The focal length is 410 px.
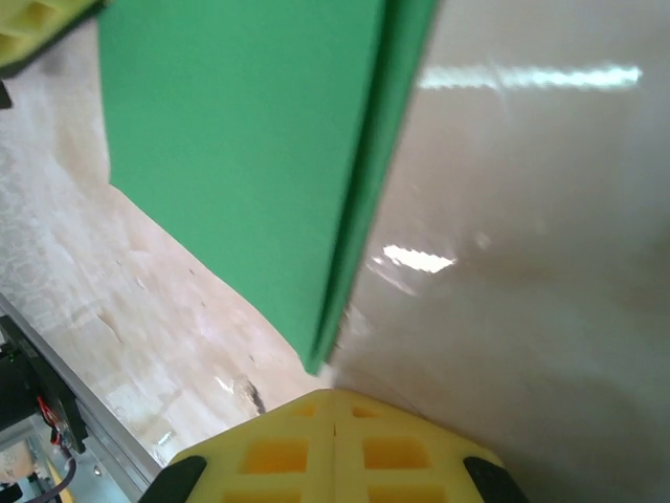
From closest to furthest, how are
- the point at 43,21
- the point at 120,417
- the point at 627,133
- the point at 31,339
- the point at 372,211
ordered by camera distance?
the point at 627,133 < the point at 372,211 < the point at 43,21 < the point at 120,417 < the point at 31,339

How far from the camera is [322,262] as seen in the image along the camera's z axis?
3.04 inches

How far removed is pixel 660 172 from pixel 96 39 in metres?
0.127

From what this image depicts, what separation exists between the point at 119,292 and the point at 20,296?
0.240 meters

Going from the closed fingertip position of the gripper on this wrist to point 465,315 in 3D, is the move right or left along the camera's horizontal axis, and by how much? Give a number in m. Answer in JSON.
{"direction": "right", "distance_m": 0.018}

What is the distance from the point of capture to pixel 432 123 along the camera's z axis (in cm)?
5.4

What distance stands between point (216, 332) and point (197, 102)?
0.209ft

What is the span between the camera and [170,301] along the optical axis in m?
0.134

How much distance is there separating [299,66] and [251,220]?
0.034 metres

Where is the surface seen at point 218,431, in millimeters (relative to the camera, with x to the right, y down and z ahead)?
(-41, 61, 143)

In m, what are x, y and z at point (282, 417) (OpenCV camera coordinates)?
(-0.010, 0.030, 0.076)

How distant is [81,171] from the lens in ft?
0.490

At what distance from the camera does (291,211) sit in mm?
78

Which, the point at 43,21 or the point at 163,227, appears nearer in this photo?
the point at 43,21

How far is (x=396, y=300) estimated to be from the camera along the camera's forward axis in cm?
6.8

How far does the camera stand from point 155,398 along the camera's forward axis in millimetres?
180

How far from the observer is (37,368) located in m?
0.355

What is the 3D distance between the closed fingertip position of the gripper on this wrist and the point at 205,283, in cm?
5.0

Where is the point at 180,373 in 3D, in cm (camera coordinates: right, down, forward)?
(-5.6, 4.3, 14.9)

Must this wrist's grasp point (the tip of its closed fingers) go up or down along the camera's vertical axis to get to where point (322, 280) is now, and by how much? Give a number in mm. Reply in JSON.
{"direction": "up", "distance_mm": 31}

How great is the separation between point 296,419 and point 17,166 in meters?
0.215

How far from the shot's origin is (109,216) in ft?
0.478

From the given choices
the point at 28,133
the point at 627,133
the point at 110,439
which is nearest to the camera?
the point at 627,133

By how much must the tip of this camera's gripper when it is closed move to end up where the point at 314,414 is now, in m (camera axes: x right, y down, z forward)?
(-0.005, -0.005, -0.015)

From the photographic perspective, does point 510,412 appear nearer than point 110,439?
Yes

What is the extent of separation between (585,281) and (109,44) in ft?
0.384

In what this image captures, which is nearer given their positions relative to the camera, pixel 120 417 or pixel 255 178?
pixel 255 178
